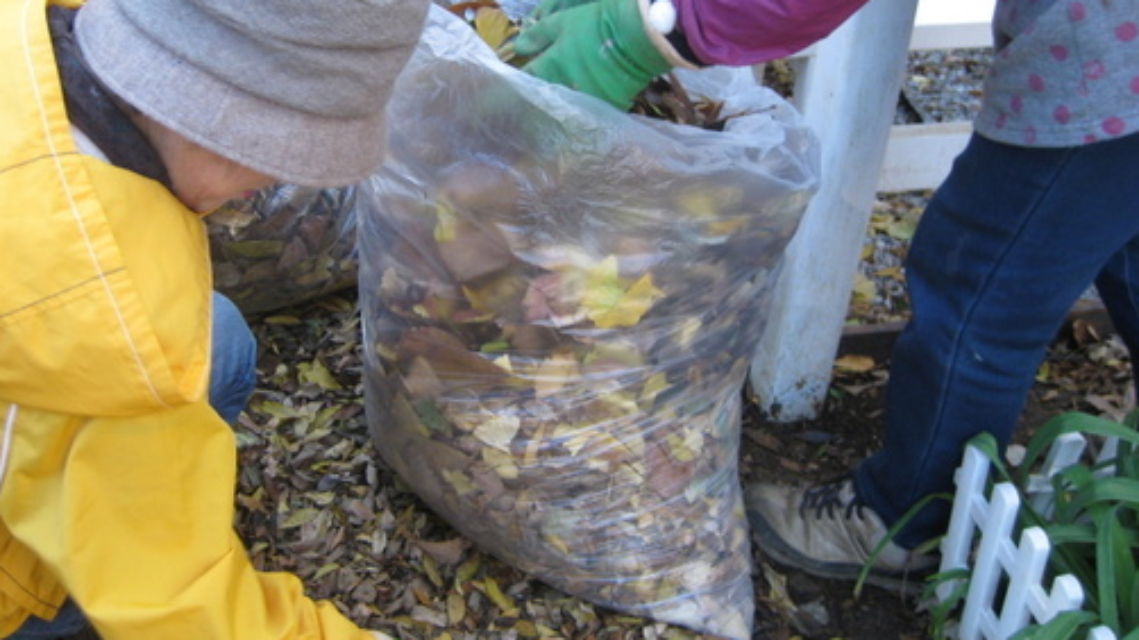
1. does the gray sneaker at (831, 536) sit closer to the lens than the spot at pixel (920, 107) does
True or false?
True.
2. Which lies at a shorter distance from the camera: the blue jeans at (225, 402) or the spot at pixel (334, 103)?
The spot at pixel (334, 103).
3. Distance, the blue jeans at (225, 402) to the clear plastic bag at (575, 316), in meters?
Approx. 0.401 meters.
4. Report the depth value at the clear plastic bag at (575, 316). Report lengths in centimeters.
Approx. 181.4 centimeters.
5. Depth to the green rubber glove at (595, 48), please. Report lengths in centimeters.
Approx. 174.2 centimeters.
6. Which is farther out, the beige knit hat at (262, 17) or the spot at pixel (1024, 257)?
The spot at pixel (1024, 257).
